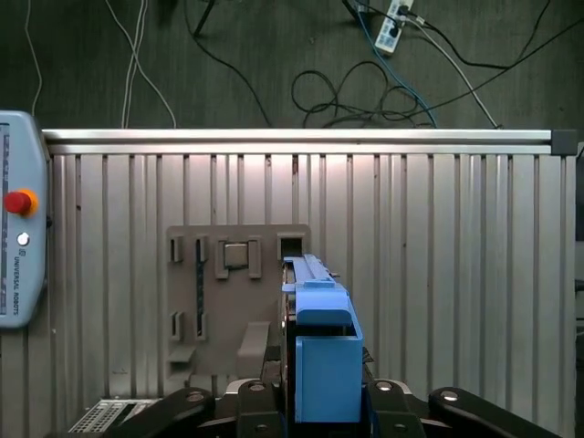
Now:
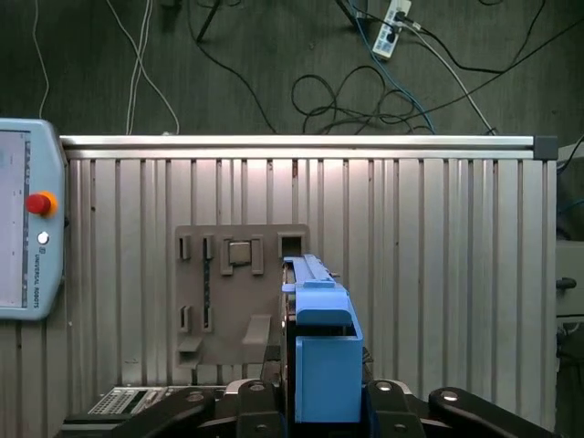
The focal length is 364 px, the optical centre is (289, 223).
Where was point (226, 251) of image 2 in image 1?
[221, 253]
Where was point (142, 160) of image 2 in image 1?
[131, 155]
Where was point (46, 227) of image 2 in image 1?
[26, 228]
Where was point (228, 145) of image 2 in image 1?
[224, 139]
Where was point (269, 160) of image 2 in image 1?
[267, 155]
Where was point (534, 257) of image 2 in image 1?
[551, 260]
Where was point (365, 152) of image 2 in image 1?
[370, 147]
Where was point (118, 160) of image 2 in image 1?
[105, 155]
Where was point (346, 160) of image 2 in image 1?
[350, 155]
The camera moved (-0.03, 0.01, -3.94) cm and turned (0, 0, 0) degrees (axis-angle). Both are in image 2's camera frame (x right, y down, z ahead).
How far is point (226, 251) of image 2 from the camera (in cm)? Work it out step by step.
In image 1: (221, 253)
Lens distortion: small
With the camera's turn undone = (221, 253) rotated by (0, 0, 0) degrees = (221, 253)
Disparity in x = 221 - 226 = -5 px, too small to triangulate
Estimated depth: about 55.3 cm
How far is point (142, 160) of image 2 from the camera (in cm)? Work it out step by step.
In image 1: (131, 155)
Lens distortion: small
With the camera's turn undone = (131, 155) rotated by (0, 0, 0) degrees = (131, 155)
Disparity in x = 131 - 142 = -11 px
Pixels from centre = 131 - 289 = -158 px
Depth = (focal length * move right - pixels from centre * move ahead) / disparity = (364 * (-0.03) - (-158) * (-3.94)) / (-11) = (-10.92 - 622.52) / (-11) = -633.44 / (-11) = 57.6 cm
